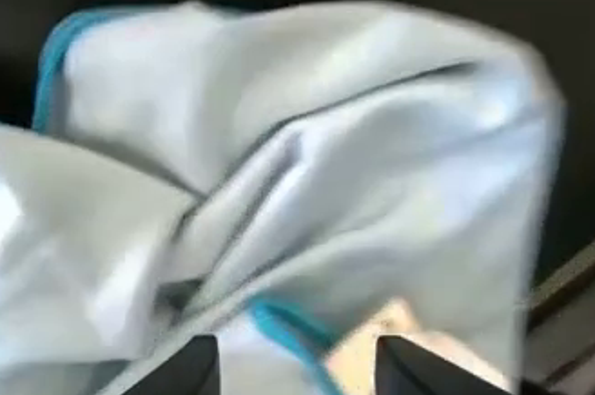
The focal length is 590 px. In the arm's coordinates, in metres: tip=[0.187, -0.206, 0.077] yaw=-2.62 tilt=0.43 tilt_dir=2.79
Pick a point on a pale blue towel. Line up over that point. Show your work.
Pale blue towel: pixel (204, 236)
Where the gripper would land: (211, 174)
Error right in the picture ≈ -0.004 m
Error up in the picture ≈ -0.016 m
Picture right, in the arm's axes = (cos(yaw), sin(yaw)) = (cos(-2.62), sin(-2.62)) = (-0.867, -0.498)
Picture up, in the arm's axes = (-sin(yaw), cos(yaw)) = (0.498, -0.867)
Move = error right × picture right + error up × picture up = -0.004 × (-0.867, -0.498) + (-0.016) × (0.498, -0.867) = (-0.004, 0.016) m
Goal = tip + move = (0.187, -0.206) + (-0.004, 0.016) = (0.183, -0.190) m
Length of the move = √((-0.004)² + 0.016²) = 0.016 m
Lined up to begin with (within 0.02 m)? 0.016 < 0.02, so yes
